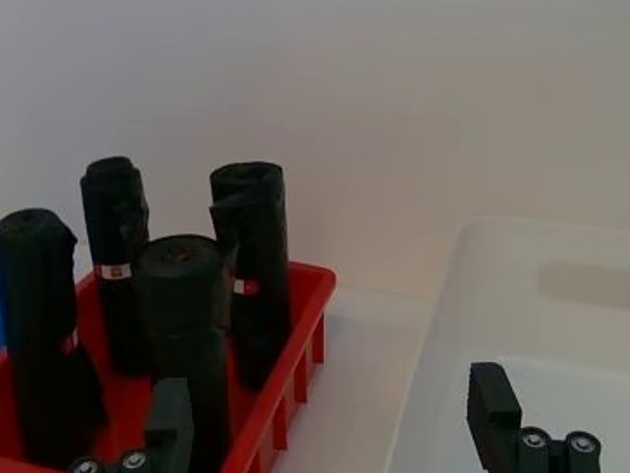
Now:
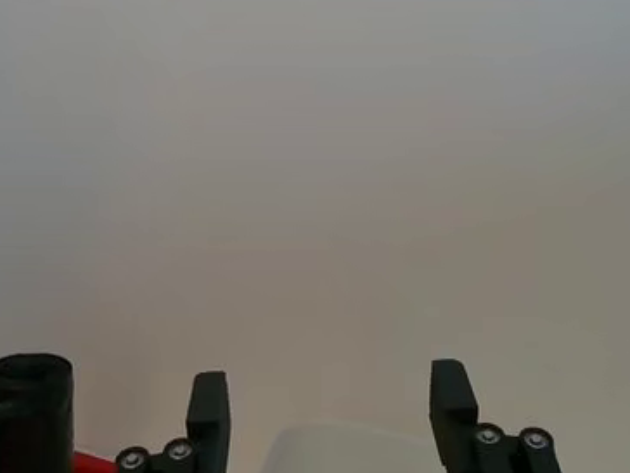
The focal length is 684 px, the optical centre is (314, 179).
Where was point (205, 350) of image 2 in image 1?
[379, 179]
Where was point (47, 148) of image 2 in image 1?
[227, 7]
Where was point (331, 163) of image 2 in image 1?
out of view
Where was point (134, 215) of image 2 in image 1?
[308, 60]
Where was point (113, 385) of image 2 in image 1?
[298, 218]
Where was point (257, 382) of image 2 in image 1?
[428, 204]
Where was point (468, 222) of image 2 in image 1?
[627, 30]
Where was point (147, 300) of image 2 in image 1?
[325, 137]
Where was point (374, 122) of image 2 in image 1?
out of view
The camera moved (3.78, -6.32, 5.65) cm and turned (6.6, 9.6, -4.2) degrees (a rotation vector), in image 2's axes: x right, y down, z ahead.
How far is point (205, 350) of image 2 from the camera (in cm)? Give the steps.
Same point in image 1: (379, 179)
Lens distortion: small
With the camera's turn undone = (379, 179) rotated by (-6.6, -9.6, 4.2) degrees = (261, 259)
Disparity in y = 259 − 350 = -91 px
Pixels from centre = 259 − 179 = 80 px
Depth = (focal length × move down − pixels from centre × move ahead) ÷ disparity = (684 × (-6.32) − 80 × 5.65) ÷ (-91) = (-4322.88 − 452) ÷ (-91) = -4774.88 ÷ (-91) = 52.5 cm
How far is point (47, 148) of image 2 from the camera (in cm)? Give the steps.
Same point in image 1: (227, 7)
Lens distortion: small
With the camera's turn undone = (227, 7) rotated by (-6.6, -9.6, 4.2) degrees = (121, 74)
Disparity in x = 121 − 47 = 74 px
Pixels from centre = 121 − 314 = -193 px
Depth = (focal length × move right − pixels from centre × move ahead) ÷ disparity = (684 × 3.78 − (-193) × 5.65) ÷ 74 = (2585.52 − (-1090.45)) ÷ 74 = 3675.97 ÷ 74 = 49.7 cm
